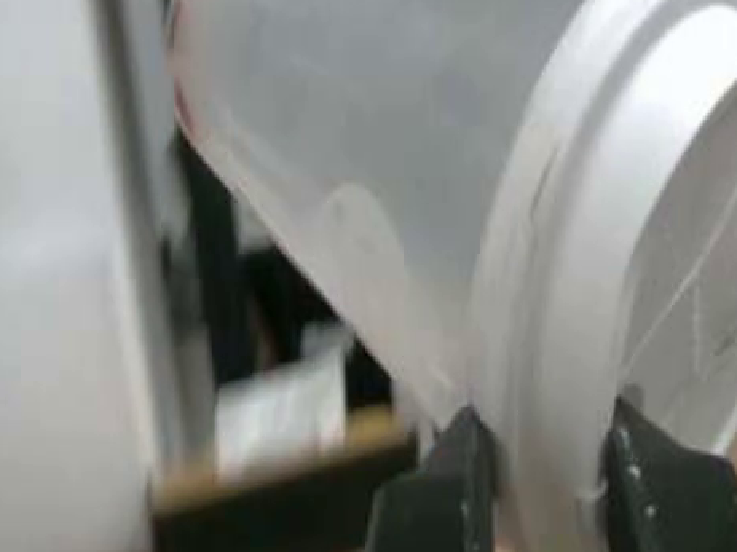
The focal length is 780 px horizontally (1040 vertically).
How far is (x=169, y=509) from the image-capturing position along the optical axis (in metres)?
0.615

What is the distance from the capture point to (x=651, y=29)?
0.121 meters

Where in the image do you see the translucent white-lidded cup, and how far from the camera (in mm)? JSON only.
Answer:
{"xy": [480, 189], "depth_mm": 135}

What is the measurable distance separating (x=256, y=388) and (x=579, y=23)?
0.652 m

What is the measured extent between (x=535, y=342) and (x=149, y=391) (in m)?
0.616

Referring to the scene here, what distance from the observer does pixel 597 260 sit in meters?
0.116

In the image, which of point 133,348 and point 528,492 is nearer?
point 528,492

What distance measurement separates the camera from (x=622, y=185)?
0.116 metres

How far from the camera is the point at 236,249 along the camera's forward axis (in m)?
0.870

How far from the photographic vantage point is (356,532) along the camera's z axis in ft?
2.150

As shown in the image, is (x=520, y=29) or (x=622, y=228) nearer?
(x=622, y=228)

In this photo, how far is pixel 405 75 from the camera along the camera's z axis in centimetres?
15.7

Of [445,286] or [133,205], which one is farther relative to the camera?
[133,205]

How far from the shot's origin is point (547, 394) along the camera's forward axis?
0.398ft

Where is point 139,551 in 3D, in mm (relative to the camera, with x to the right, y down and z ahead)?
(-196, 180, 688)

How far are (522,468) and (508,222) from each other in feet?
0.100

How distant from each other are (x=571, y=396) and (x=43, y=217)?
2.078 ft

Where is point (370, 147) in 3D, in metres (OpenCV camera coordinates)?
(0.001, -0.019, 0.163)
